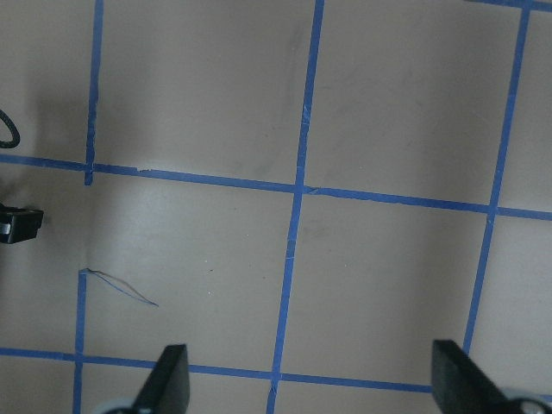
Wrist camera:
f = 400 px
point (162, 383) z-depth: 11.7 cm
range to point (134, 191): 47.4 cm
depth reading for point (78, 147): 46.5 cm
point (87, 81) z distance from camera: 45.5 cm
